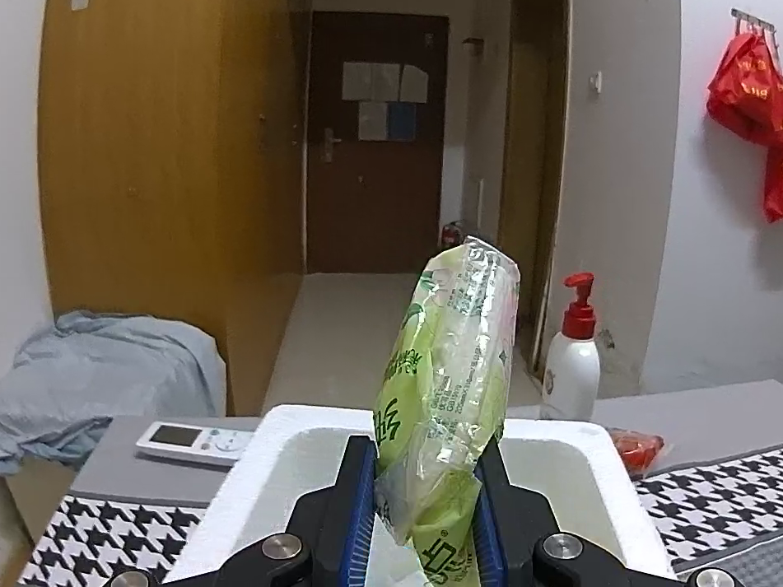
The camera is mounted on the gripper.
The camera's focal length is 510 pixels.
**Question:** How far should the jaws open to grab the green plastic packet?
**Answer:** about 3.0 cm

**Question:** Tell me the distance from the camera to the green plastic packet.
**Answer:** about 11.2 cm

